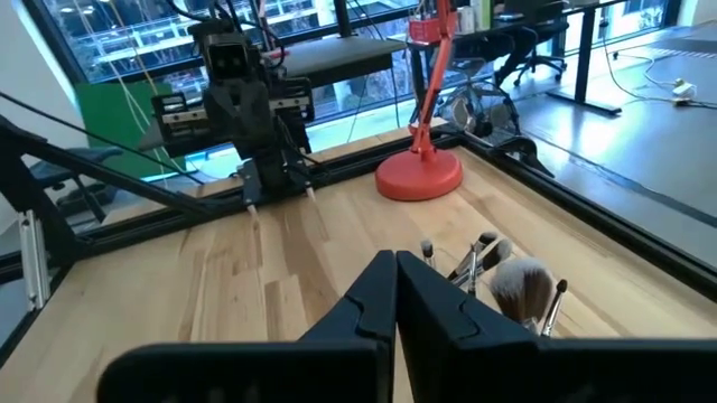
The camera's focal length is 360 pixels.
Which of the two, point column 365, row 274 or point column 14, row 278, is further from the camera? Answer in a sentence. Of point column 365, row 274 and point column 14, row 278, the more distant from the viewpoint is point column 14, row 278.
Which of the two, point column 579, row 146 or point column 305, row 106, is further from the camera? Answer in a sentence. Of point column 579, row 146 and point column 305, row 106, the more distant from the viewpoint is point column 579, row 146.
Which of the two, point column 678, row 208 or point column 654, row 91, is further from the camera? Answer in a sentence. Of point column 678, row 208 and point column 654, row 91, the more distant from the viewpoint is point column 654, row 91.
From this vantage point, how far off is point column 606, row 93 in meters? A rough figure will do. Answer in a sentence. The estimated depth of point column 606, row 93 from the camera is 3.0 m.
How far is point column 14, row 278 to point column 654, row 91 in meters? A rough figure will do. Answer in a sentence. distance from point column 14, row 278 to point column 654, row 91 is roughly 3.7 m
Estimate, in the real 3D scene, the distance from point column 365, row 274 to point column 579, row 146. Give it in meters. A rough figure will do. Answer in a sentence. The Euclidean distance from point column 365, row 274 to point column 579, row 146 measures 2.7 m.
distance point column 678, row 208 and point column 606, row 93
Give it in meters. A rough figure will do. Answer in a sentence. The distance from point column 678, row 208 to point column 606, row 93 is 1.7 m.
